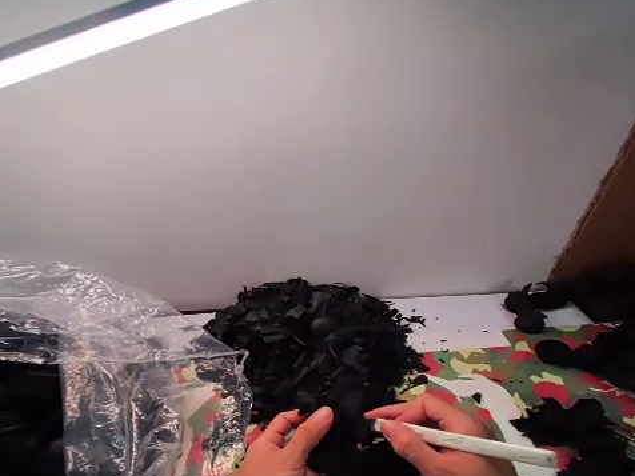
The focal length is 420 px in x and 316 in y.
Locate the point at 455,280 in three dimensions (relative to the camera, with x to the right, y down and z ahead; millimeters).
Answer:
(205, 86, 591)

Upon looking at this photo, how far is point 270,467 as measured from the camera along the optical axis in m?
0.275

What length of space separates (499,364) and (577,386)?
87 mm

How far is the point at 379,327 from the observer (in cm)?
50.7

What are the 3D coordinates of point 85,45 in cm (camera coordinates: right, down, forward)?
(-12.9, -14.2, 26.8)

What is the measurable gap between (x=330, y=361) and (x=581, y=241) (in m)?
0.407

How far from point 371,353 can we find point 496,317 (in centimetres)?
22.2

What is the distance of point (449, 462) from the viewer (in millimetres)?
249

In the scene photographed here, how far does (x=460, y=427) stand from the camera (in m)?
0.266

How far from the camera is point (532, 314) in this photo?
0.523m

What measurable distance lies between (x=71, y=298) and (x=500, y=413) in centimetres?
44.0

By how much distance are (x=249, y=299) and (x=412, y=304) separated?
0.230 metres

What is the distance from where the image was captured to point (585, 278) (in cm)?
57.1

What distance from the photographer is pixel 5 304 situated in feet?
1.195

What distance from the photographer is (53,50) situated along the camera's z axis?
0.876 ft

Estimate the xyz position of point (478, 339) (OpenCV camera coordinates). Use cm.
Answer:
(21.2, 17.9, 51.0)

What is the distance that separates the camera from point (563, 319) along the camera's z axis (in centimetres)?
53.9
